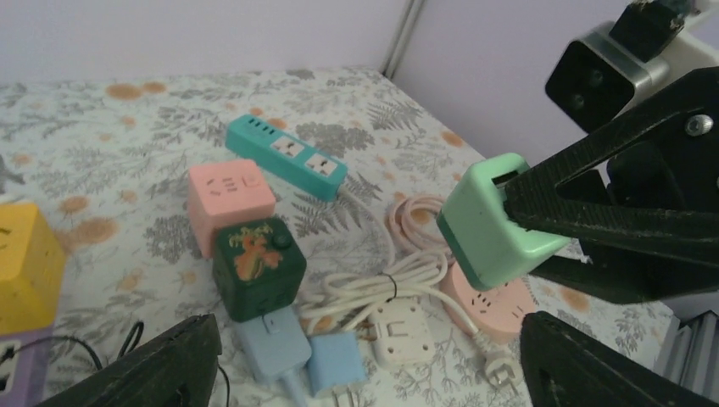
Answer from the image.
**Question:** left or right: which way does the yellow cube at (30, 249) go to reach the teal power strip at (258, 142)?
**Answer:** right

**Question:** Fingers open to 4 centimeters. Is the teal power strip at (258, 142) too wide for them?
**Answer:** yep

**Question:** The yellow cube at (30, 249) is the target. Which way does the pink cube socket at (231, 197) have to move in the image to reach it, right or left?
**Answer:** left

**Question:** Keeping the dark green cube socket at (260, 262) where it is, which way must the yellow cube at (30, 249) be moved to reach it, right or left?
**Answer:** right

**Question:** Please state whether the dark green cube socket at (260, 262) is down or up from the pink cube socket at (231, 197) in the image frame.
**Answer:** down

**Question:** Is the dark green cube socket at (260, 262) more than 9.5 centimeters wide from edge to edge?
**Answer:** nope

